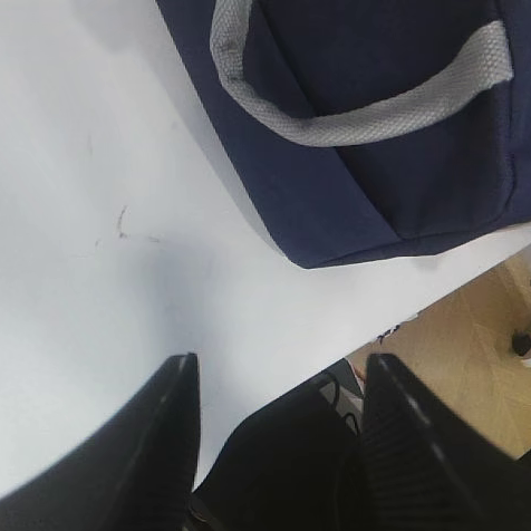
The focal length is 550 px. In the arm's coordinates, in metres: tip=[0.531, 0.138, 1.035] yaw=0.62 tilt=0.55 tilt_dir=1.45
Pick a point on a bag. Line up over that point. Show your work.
Bag: pixel (420, 133)
Where the gripper would land: (130, 307)
Gap right in the image ≈ 0.099 m
Gap up in the image ≈ 0.085 m
Image right, in the arm's axes = (cos(yaw), sin(yaw)) = (cos(0.62), sin(0.62)) = (0.814, 0.581)
Image up, in the arm's axes = (-sin(yaw), cos(yaw)) = (-0.581, 0.814)
Move = gap right × image right + gap up × image up = 0.099 × (0.814, 0.581) + 0.085 × (-0.581, 0.814) = (0.031, 0.127) m
Target = tip + move = (0.531, 0.138) + (0.031, 0.127) = (0.562, 0.265) m
Distance to move = √(0.031² + 0.127²) = 0.131 m
Lined up before moving (within 0.02 m)? 0.131 ≥ 0.02, so no
